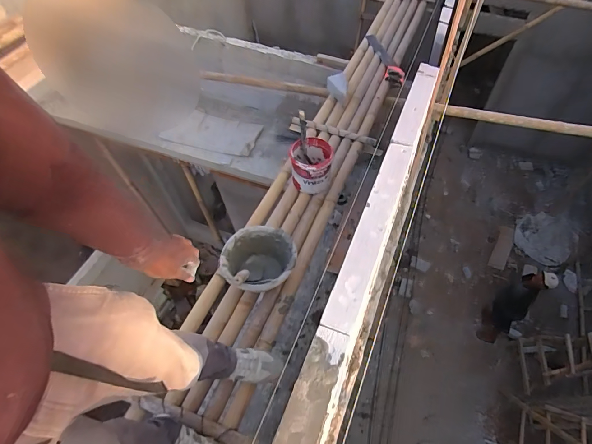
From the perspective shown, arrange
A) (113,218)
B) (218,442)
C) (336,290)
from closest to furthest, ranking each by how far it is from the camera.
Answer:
(113,218)
(336,290)
(218,442)

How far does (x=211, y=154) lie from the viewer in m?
2.54

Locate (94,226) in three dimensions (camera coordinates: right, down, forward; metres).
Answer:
(-0.268, 0.005, 0.494)

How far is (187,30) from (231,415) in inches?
93.42

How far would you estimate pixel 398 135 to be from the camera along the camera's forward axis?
102.0cm

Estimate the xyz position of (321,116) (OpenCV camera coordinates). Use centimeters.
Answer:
(15.1, -59.2, 191.7)

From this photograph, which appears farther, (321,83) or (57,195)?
(321,83)

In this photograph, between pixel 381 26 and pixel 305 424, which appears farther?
pixel 381 26

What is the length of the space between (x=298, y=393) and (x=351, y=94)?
1768 millimetres

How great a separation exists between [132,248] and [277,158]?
6.755 feet

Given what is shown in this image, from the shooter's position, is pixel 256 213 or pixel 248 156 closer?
pixel 256 213

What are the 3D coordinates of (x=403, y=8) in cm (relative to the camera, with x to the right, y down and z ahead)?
(78.0, -153.1, 240.0)

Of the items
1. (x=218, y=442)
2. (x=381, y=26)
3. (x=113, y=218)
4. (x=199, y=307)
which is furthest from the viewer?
(x=381, y=26)

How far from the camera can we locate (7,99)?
0.28 metres

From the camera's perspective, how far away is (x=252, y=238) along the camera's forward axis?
1.27 m

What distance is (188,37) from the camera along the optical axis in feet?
7.95

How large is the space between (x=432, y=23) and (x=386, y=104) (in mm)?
752

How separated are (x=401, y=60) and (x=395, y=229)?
43.82 inches

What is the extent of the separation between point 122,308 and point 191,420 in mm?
672

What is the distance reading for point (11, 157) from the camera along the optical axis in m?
0.32

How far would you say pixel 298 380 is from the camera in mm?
672

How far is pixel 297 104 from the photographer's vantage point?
2521mm

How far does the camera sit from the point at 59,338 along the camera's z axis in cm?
49.3
